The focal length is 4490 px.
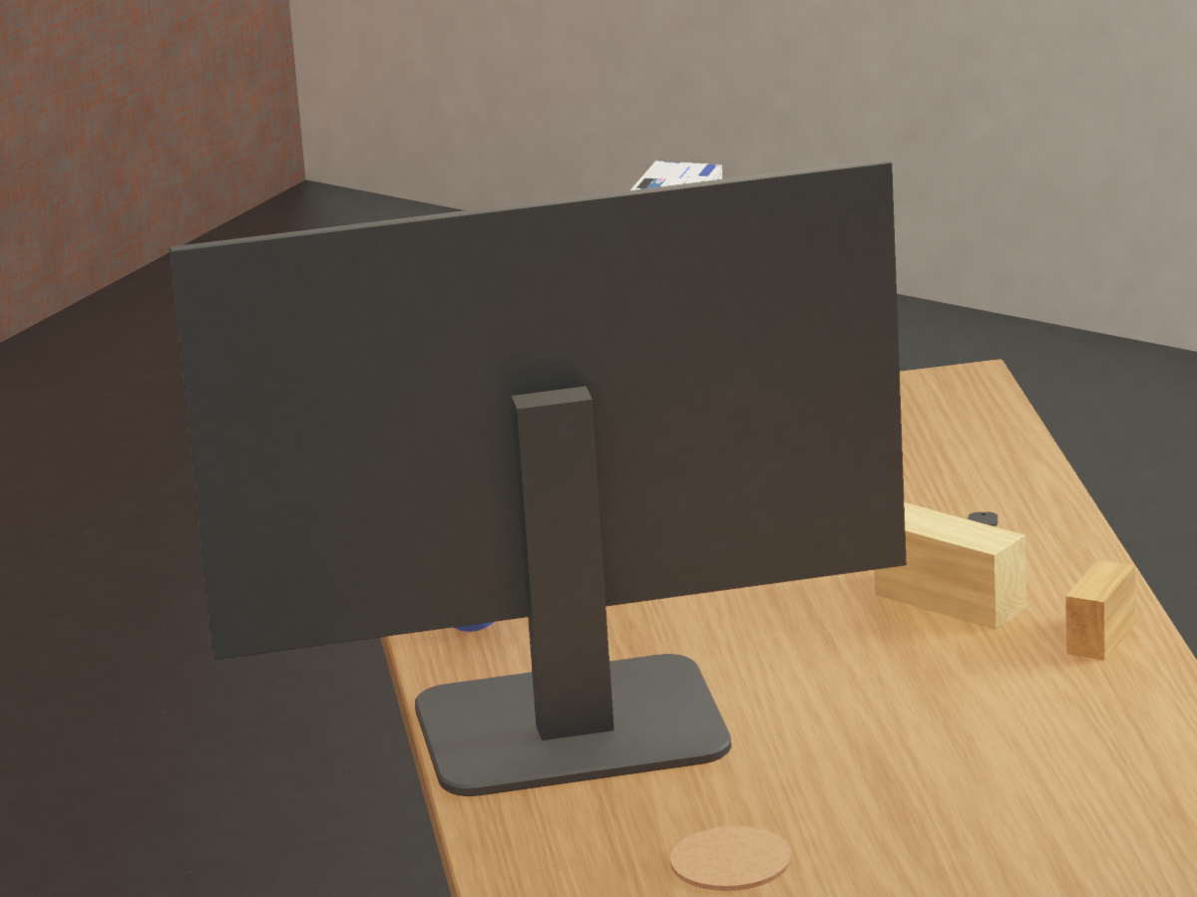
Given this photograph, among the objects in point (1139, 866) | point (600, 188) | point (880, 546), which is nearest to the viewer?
point (1139, 866)

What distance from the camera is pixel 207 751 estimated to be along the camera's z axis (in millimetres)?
5288

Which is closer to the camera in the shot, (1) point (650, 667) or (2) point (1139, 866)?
(2) point (1139, 866)

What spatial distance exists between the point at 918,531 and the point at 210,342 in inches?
24.60

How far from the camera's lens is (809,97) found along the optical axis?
252.22 inches

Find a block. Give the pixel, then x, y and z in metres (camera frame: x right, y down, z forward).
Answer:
(958, 568), at (0.279, 0.093, 3.485)

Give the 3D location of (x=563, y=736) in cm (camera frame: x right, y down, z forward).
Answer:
(-2.6, 21.4, 334.0)

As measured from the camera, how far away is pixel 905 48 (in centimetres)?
628.0

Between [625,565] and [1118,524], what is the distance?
2464mm

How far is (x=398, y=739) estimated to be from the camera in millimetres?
5289

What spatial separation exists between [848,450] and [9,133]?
3.293 meters

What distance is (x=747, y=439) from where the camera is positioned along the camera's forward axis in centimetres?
330.1

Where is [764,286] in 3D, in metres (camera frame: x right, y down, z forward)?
(0.120, -0.117, 3.255)

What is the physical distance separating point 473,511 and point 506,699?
18.9 cm

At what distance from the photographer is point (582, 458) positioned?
3253mm

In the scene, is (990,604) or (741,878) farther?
(990,604)

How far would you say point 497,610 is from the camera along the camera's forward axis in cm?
331.9

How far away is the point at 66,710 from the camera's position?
540.9 centimetres

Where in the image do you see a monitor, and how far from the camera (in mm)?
[547, 441], 3242 mm
